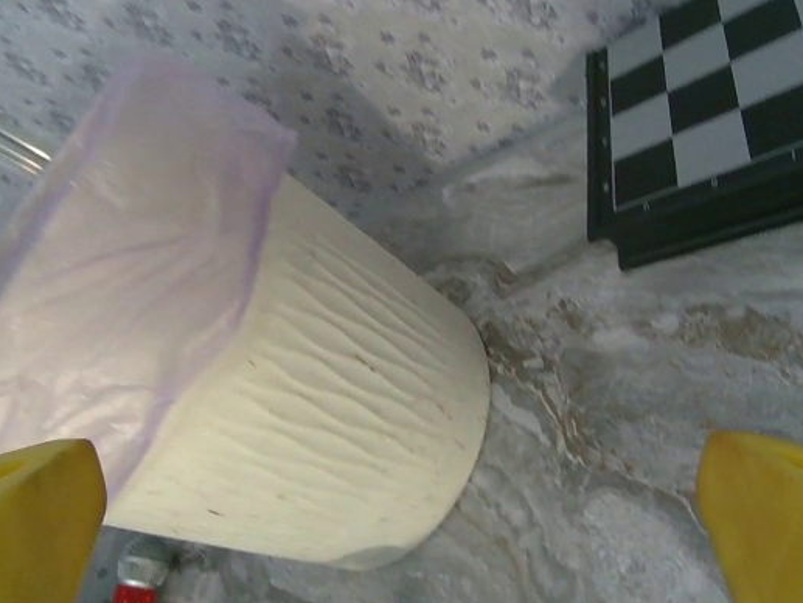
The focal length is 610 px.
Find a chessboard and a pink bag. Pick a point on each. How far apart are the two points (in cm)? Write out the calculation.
Chessboard: pixel (740, 111), depth ≈ 34.5 cm
Pink bag: pixel (111, 289), depth ≈ 24.6 cm
Offset in the image plane ≈ 32.7 cm
Depth offset = 34.5 - 24.6 = 9.9 cm
Straight-line distance = √(offset in the image plane² + depth offset²) = √(32.7² + 9.9²) = 34.2 cm
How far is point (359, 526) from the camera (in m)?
0.370
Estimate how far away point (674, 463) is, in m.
0.314
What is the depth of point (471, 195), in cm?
56.8
